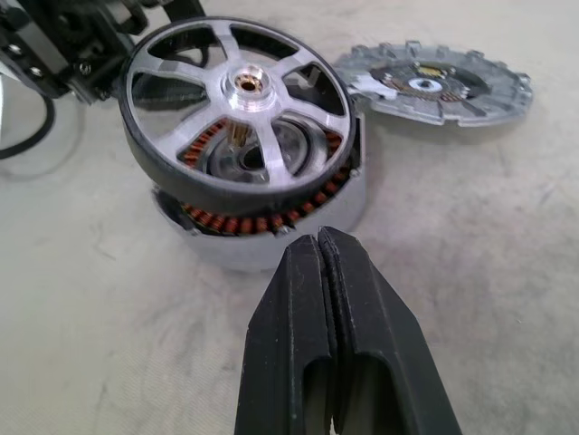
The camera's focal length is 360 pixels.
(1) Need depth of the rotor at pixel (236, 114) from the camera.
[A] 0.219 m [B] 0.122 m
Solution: B
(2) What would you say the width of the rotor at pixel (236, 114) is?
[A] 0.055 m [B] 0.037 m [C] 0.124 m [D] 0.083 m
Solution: D
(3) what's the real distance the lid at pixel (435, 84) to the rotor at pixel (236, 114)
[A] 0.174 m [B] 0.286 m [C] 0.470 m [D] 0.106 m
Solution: D
